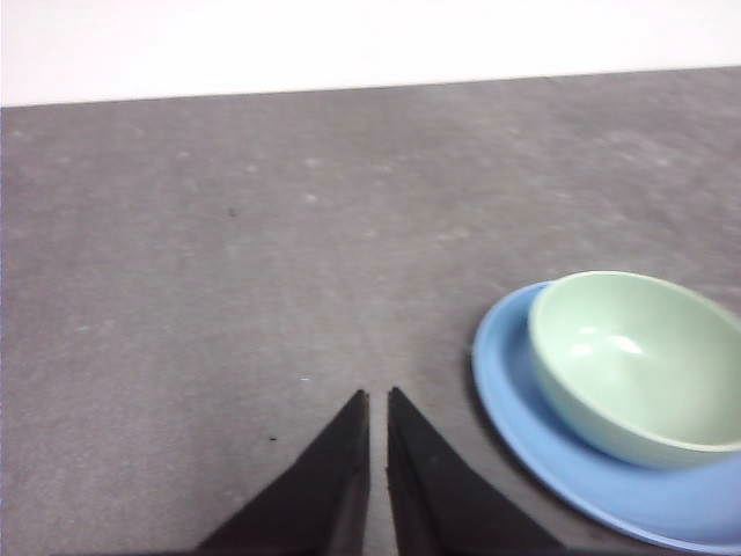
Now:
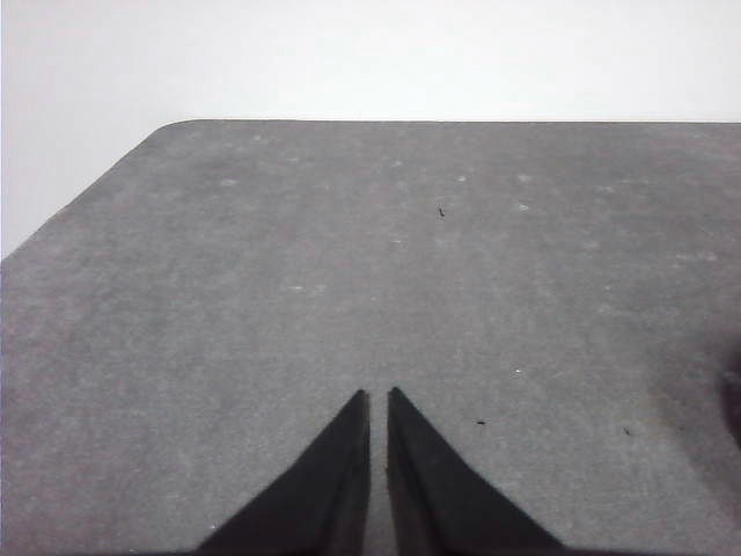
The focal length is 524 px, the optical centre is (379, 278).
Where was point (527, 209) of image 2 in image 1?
[314, 199]
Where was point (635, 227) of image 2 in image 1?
[406, 209]
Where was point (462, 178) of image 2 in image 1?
[251, 168]
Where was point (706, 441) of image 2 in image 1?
[448, 412]
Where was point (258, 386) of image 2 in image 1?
[53, 451]
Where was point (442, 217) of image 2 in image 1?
[233, 218]
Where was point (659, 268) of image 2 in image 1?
[423, 250]
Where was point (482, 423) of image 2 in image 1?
[274, 439]
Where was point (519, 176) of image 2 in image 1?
[306, 160]
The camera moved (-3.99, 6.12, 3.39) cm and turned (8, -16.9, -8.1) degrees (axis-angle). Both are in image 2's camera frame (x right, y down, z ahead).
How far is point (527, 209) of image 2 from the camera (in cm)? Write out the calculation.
Same point in image 1: (314, 199)
Lens distortion: small
Corrected for the turn = (314, 199) rotated by (-8, 16.9, 8.1) degrees = (476, 275)
Shift in y = 275 - 209 = 66 px
Pixels from centre = 275 - 278 = -3 px
Depth = (focal length * move down - pixels from centre * move ahead) / shift = (524 * 6.12 - (-3) * 3.39) / 66 = (3206.88 - (-10.17)) / 66 = 3217.05 / 66 = 48.7 cm
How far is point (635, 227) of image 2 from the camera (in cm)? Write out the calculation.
Same point in image 1: (406, 209)
Lens distortion: small
Corrected for the turn = (406, 209) rotated by (-8, 16.9, 8.1) degrees = (572, 297)
Shift in y = 297 - 227 = 70 px
Pixels from centre = 297 - 278 = 19 px
Depth = (focal length * move down - pixels from centre * move ahead) / shift = (524 * 6.12 - 19 * 3.39) / 70 = (3206.88 - 64.41) / 70 = 3142.47 / 70 = 44.9 cm
